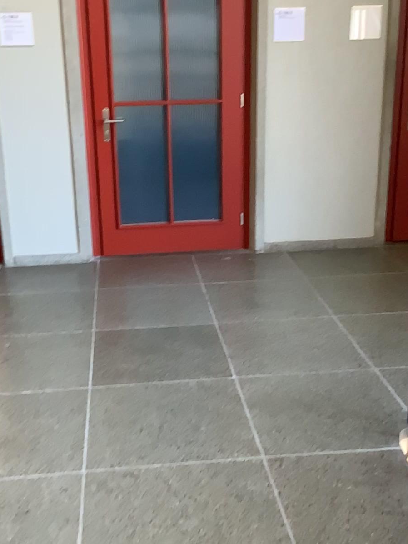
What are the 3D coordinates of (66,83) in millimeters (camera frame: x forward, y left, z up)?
(4856, 933, 1276)

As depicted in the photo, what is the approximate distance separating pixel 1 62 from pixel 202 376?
8.60 ft

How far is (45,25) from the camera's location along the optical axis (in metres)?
4.71

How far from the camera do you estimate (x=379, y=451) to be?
2.86 meters

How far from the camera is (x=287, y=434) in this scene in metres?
2.98

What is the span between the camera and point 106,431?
9.90 ft

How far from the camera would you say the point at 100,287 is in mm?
4674

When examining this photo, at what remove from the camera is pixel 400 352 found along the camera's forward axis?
369cm

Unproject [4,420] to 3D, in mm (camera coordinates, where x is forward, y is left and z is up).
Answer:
(3096, 849, -633)

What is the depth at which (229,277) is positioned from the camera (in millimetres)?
4816

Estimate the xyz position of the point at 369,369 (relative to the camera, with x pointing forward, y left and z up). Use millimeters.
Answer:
(3539, -805, -475)

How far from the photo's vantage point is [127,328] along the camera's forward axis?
13.3 ft

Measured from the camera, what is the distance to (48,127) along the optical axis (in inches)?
190

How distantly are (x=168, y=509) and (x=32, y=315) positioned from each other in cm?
200
